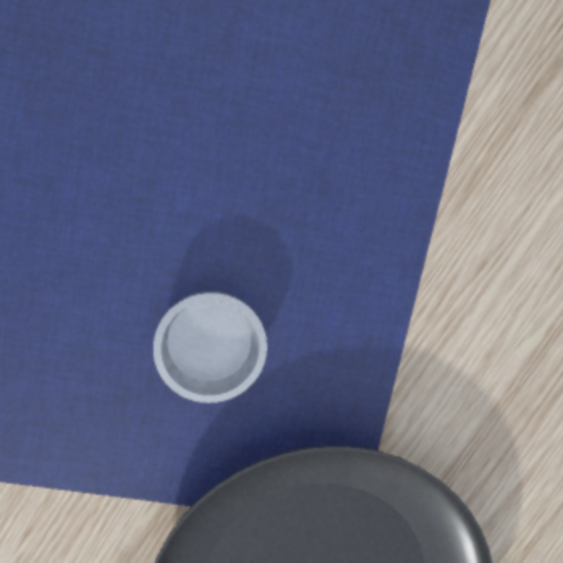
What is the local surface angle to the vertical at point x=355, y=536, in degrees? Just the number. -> 90
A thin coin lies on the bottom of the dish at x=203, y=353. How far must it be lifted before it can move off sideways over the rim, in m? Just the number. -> 0.013
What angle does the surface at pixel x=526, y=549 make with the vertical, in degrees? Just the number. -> 90
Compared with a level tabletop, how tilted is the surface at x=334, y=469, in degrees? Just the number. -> 22
